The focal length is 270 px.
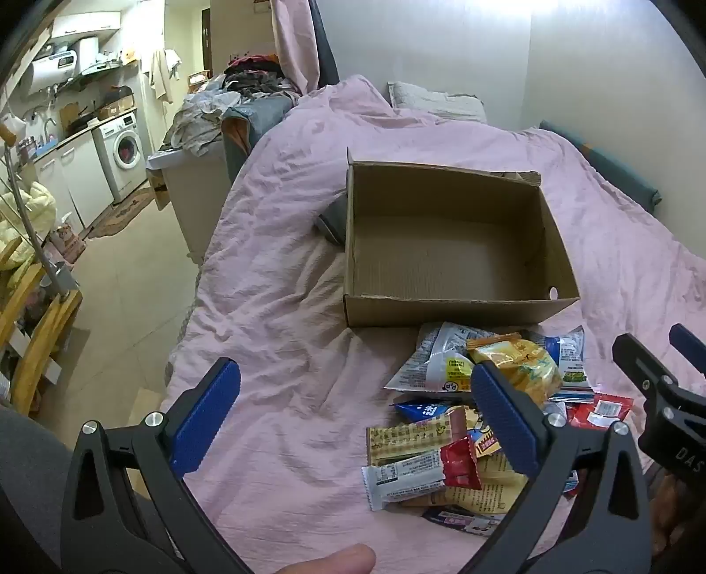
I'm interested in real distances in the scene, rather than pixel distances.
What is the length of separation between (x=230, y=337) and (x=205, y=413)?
0.736ft

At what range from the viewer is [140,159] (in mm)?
1917

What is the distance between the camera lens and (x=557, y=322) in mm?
320

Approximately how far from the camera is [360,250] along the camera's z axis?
0.385 metres

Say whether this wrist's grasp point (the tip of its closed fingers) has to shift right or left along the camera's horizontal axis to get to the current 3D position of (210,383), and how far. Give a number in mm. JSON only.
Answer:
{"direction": "left", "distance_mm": 51}

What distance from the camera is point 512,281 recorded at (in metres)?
0.361

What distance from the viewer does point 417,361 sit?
0.804 feet

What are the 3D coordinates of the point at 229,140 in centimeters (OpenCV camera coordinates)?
(-26.3, -30.1, 47.2)

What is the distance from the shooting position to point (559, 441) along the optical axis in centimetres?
5.0

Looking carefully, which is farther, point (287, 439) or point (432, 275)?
point (432, 275)

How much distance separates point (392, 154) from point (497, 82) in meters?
1.382

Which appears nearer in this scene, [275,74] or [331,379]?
[331,379]

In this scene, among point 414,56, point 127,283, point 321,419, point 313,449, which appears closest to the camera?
point 313,449

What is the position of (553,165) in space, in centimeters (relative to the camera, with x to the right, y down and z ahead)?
(79.1, -47.1, 79.7)

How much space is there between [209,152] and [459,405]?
0.845 m

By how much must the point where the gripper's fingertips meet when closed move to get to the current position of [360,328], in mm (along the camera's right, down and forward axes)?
(7, 18, 186)

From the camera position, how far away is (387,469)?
0.614 feet

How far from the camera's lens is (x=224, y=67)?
3.540ft

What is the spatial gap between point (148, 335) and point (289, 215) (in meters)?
0.876

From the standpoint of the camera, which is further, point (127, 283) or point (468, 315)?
point (127, 283)

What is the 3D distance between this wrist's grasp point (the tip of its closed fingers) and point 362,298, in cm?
11.9

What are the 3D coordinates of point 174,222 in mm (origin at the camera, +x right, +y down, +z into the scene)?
(-1126, -386, 1407)

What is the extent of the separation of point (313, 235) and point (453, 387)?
31.7 centimetres

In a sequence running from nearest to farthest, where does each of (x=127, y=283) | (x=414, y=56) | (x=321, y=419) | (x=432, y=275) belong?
1. (x=321, y=419)
2. (x=432, y=275)
3. (x=127, y=283)
4. (x=414, y=56)

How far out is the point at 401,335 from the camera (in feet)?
1.014

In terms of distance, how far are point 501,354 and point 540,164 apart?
0.980 m

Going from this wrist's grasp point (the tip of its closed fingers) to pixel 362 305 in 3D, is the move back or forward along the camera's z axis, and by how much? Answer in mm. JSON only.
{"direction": "forward", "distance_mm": 132}
